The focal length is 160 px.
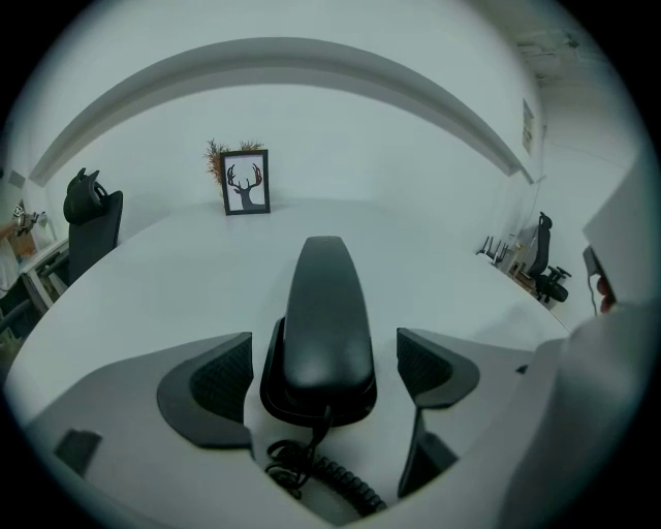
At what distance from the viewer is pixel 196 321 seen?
0.394 feet

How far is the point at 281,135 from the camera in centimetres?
53.4

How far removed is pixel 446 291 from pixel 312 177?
69.0 centimetres

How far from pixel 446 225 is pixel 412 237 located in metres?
0.962

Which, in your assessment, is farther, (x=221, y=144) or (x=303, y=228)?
(x=221, y=144)

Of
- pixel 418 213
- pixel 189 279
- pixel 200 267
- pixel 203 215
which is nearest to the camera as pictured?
pixel 189 279

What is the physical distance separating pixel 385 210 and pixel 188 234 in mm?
684

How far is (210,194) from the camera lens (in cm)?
56.8

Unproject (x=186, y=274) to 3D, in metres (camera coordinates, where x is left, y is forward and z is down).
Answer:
(0.205, 0.175, 0.016)

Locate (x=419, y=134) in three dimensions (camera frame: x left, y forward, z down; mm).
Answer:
(-494, 642, -707)

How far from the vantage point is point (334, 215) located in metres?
0.472

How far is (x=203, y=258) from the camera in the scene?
21.3 centimetres

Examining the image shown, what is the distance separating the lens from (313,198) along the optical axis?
0.694 m

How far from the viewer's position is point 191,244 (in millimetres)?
248

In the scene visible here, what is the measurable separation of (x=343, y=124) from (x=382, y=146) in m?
0.224

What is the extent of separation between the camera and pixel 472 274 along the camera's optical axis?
0.803ft

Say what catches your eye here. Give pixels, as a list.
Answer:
- telephone [327, 315]
- coiled black cord [323, 477]

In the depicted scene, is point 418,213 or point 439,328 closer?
point 439,328
